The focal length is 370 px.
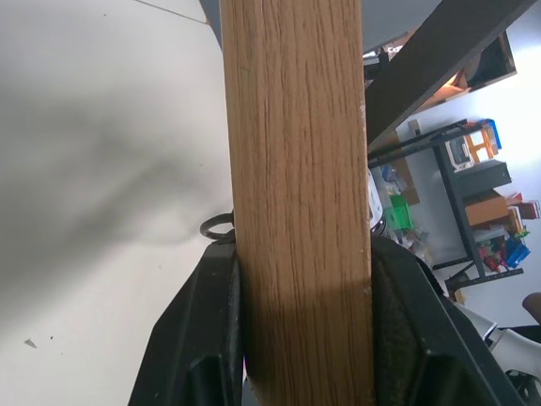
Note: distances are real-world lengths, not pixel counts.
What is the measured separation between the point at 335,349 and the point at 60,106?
0.798 feet

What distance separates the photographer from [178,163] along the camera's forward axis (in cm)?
35.0

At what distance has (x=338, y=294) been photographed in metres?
0.074

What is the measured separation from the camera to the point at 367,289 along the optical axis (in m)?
0.074

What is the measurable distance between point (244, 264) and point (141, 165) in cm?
24.4

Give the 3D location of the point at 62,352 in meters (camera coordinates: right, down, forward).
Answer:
(-0.109, 0.079, 0.188)

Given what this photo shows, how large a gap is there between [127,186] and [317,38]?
0.759ft

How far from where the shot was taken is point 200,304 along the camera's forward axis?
0.216 feet

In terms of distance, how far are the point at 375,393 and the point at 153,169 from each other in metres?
0.275

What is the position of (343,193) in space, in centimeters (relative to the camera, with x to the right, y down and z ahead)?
(1.5, -0.2, 7.5)

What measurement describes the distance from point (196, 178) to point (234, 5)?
0.299 metres

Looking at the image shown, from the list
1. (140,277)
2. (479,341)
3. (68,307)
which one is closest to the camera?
(479,341)

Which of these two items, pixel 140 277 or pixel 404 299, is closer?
pixel 404 299

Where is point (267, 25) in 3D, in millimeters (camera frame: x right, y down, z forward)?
(-1, -37, 77)

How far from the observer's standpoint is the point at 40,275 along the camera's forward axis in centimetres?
19.2

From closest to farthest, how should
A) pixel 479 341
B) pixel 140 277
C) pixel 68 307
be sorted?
pixel 479 341
pixel 68 307
pixel 140 277

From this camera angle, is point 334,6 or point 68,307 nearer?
point 334,6

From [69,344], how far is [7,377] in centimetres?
3.3

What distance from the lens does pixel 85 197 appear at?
23.7 centimetres

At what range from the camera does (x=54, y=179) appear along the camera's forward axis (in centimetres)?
21.9

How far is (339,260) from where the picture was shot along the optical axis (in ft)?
0.242

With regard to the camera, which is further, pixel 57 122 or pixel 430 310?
pixel 57 122

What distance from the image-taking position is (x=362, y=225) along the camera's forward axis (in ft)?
0.243
